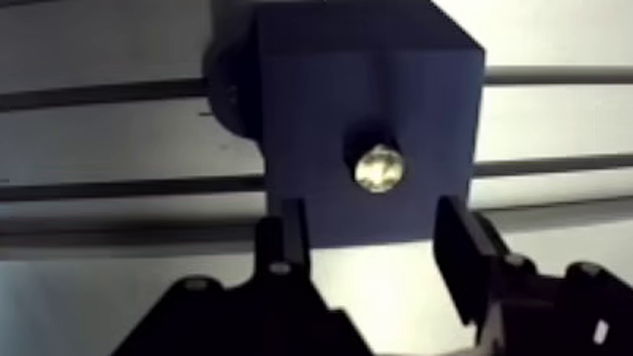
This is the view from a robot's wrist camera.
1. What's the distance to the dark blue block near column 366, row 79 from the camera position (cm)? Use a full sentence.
The dark blue block near column 366, row 79 lies at roughly 19.1 cm from the camera.
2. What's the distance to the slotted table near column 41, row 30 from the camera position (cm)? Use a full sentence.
The slotted table near column 41, row 30 lies at roughly 24.9 cm from the camera.
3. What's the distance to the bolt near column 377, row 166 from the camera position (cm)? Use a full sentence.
The bolt near column 377, row 166 lies at roughly 19.7 cm from the camera.
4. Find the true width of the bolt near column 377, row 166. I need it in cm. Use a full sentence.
The bolt near column 377, row 166 measures 1.6 cm across.
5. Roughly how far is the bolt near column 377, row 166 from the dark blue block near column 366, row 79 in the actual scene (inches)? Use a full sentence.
A string stretched from the bolt near column 377, row 166 to the dark blue block near column 366, row 79 would measure 1.1 in.
